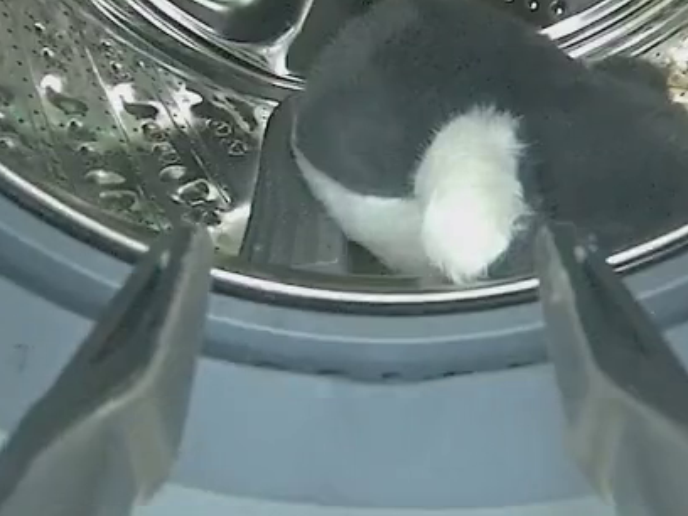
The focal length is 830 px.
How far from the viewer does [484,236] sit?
283 millimetres

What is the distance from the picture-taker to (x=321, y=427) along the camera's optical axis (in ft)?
0.784

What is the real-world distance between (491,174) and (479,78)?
2.48 inches

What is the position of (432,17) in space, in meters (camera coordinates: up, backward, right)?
(0.112, -0.376, 0.040)

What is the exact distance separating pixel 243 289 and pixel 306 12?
31.5 centimetres

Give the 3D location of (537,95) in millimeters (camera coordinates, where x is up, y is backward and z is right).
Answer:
(65, -324, 77)

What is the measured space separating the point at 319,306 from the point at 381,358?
3.1cm

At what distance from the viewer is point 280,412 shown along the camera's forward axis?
0.243 meters

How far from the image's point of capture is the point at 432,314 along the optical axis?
27.4 centimetres

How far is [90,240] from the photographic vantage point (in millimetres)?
273

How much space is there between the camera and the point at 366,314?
0.278 meters

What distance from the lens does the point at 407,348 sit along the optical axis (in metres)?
0.264

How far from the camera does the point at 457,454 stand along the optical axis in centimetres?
22.3

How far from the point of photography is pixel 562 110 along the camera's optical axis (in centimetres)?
31.2

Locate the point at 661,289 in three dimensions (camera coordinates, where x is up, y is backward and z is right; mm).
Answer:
(-9, -235, 91)

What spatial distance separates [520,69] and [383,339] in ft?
0.463
